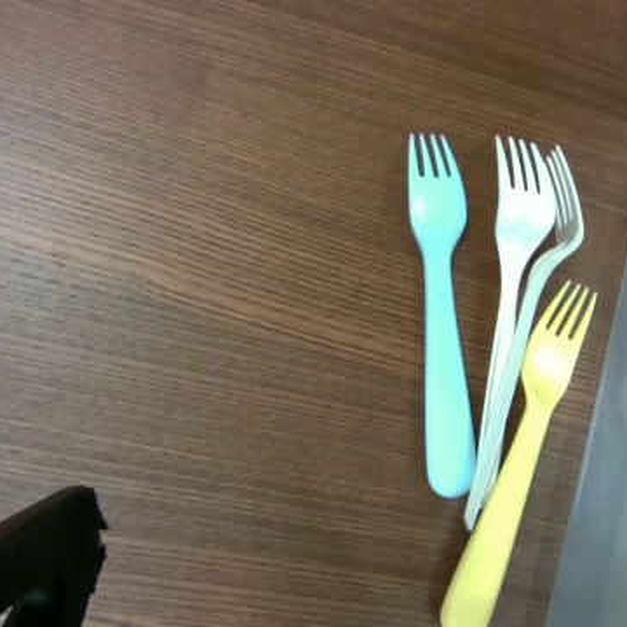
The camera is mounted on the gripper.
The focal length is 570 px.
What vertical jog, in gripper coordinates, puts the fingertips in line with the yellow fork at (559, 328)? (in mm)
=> down: 47 millimeters
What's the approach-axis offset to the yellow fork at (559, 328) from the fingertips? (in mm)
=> 158 millimeters
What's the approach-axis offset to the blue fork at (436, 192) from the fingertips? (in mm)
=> 170 millimeters
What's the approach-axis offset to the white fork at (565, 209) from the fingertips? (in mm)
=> 175 millimeters
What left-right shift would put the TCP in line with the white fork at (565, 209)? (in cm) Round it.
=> right: 9 centimeters
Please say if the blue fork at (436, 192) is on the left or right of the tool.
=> right
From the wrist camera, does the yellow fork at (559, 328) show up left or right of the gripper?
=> right
